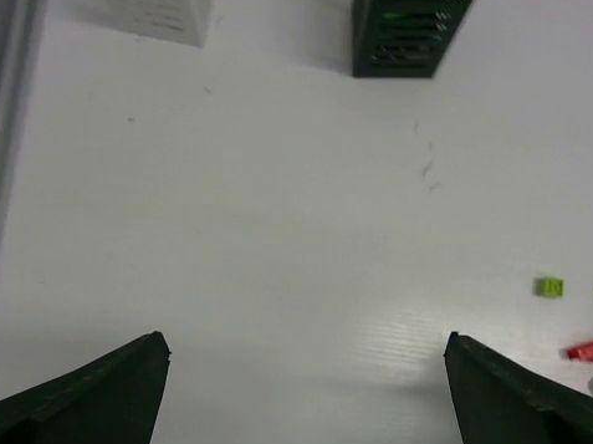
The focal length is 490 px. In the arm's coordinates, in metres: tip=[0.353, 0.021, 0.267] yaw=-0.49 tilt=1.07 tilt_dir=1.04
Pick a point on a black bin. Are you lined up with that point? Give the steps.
Black bin: pixel (403, 35)
Where the gripper would land, going straight down: (296, 368)
Gap right in the image ~ 0.082 m
Gap up in the image ~ 0.252 m
Image right, in the arm's axes = (cos(yaw), sin(yaw)) = (cos(-0.49), sin(-0.49)) = (0.882, -0.471)
Image up, in the arm's axes = (-sin(yaw), cos(yaw)) = (0.471, 0.882)
Move = gap right * image right + gap up * image up = 0.082 * (0.882, -0.471) + 0.252 * (0.471, 0.882) = (0.191, 0.184) m
Goal = tip + move = (0.353, 0.021) + (0.191, 0.184) = (0.544, 0.205) m
Length of the move = sqrt(0.191**2 + 0.184**2) = 0.265 m
Lined up (within 0.02 m)? 0.265 >= 0.02, so no
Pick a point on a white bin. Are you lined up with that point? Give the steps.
White bin: pixel (153, 8)
Where the gripper would land, going straight down: (296, 368)
Gap right in the image ~ -0.116 m
Gap up in the image ~ 0.284 m
Image right, in the arm's axes = (cos(yaw), sin(yaw)) = (cos(-0.49), sin(-0.49)) = (0.882, -0.471)
Image up, in the arm's axes = (-sin(yaw), cos(yaw)) = (0.471, 0.882)
Move = gap right * image right + gap up * image up = -0.116 * (0.882, -0.471) + 0.284 * (0.471, 0.882) = (0.031, 0.305) m
Goal = tip + move = (0.353, 0.021) + (0.031, 0.305) = (0.384, 0.326) m
Length of the move = sqrt(0.031**2 + 0.305**2) = 0.307 m
Lined up (within 0.02 m)? 0.307 >= 0.02, so no
